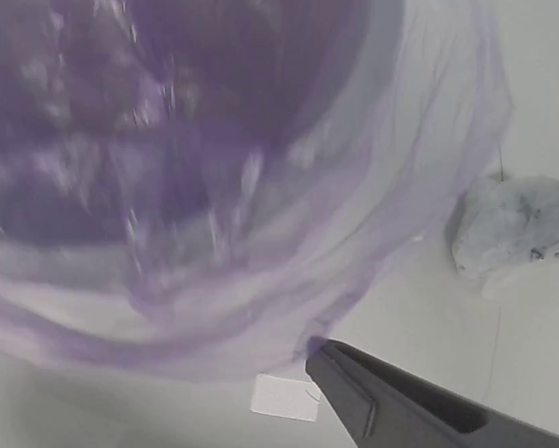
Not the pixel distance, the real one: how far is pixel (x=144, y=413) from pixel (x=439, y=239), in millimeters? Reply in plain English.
The straight-line distance between pixel (x=144, y=413) and pixel (x=439, y=239) is 311 mm.
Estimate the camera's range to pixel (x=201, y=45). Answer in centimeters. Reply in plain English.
The range from the camera to pixel (x=201, y=45) is 19.8 cm.
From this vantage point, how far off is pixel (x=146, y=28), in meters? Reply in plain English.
The distance from the camera to pixel (x=146, y=28) is 0.182 m.
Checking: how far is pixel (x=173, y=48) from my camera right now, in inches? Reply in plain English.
In this image, the depth of pixel (x=173, y=48) is roughly 7.9 in.
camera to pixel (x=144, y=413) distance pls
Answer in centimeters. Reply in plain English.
The distance from the camera to pixel (x=144, y=413) is 28.7 cm.
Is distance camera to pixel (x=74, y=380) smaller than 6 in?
no
